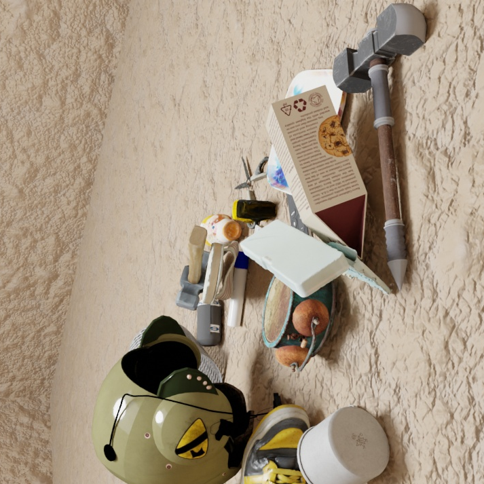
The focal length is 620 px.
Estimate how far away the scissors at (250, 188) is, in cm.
111.8
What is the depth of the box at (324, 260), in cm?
77.0
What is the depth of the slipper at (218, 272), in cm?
108.4
